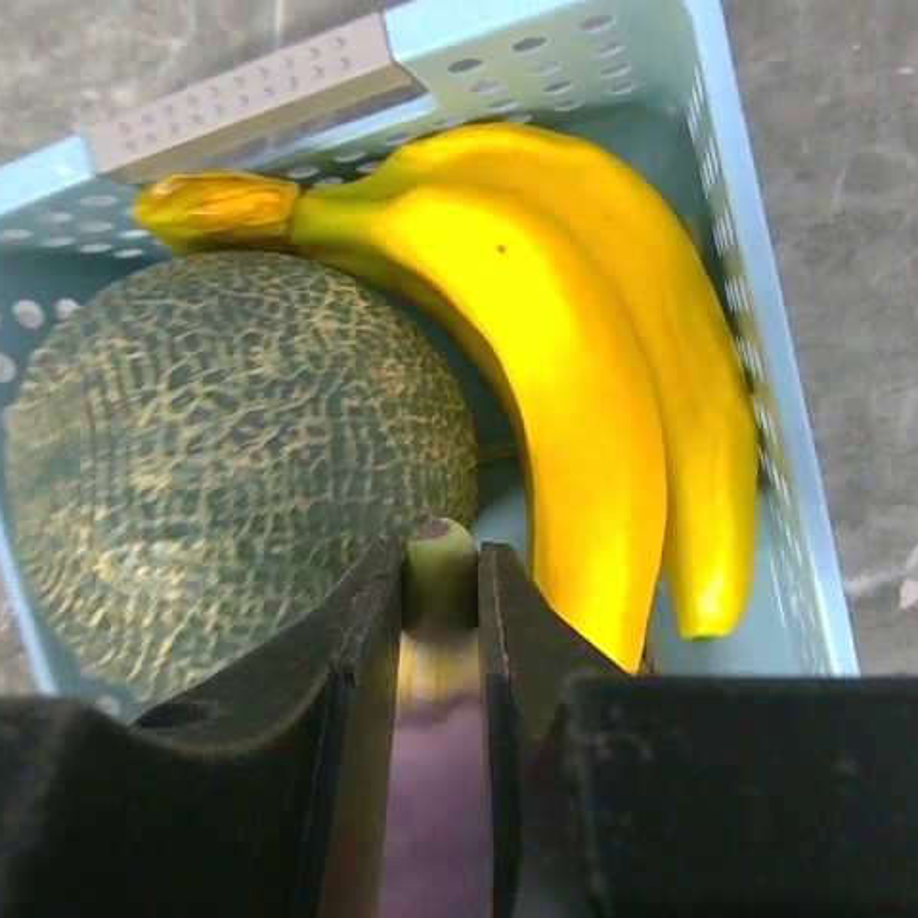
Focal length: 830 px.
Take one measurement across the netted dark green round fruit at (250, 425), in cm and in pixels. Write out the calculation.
True size ≈ 10.7 cm
Edge pixels: (18, 567), (414, 325)
Size in pixels = √((414 − 18)² + (567 − 325)²) = 464 px
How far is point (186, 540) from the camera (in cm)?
16.5
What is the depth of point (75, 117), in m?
0.29
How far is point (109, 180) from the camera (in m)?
0.20
